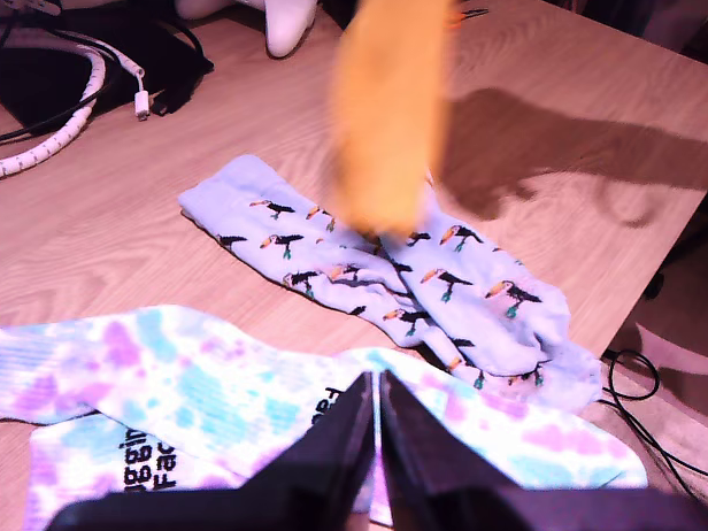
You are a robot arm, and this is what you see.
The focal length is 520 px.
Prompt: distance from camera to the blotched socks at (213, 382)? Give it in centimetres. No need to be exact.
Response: It's roughly 29 cm from the lens.

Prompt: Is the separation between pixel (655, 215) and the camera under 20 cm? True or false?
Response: False

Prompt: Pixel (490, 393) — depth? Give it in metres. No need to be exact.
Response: Close to 0.29 m.

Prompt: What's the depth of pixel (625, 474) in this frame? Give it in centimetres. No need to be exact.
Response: 27 cm from the camera.

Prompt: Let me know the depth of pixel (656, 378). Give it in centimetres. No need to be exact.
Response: Pixel (656, 378) sits about 123 cm away.

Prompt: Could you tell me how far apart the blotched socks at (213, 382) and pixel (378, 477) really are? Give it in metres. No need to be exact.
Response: Around 0.10 m.

